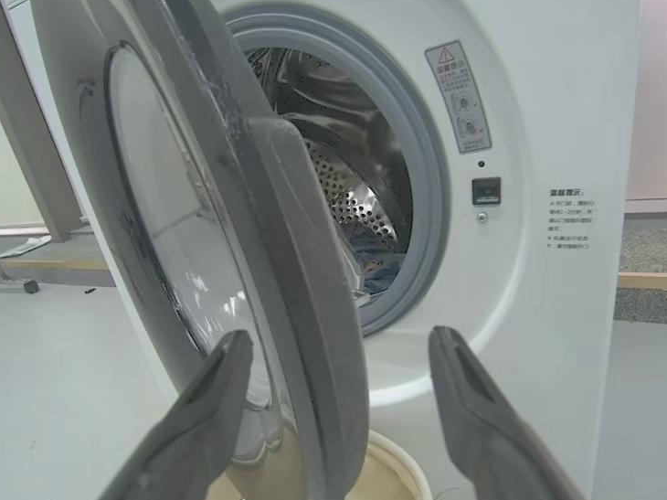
1. Give me the longest visible dimension of the printed notice at pixel [572, 205]. Roughly is fine.
5 cm
2. how far away is the printed notice at pixel [572, 205] from the camera in this shot
Roughly is fine.
32 cm
